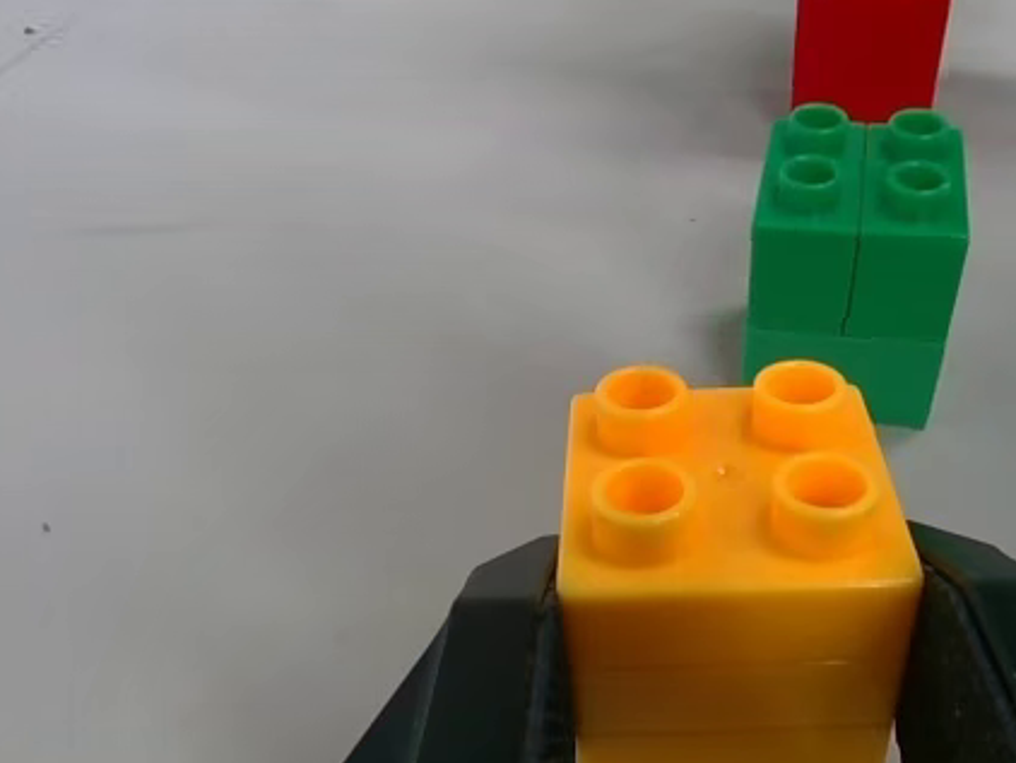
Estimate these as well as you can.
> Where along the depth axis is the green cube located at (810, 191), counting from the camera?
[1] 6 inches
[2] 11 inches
[1] 6 inches
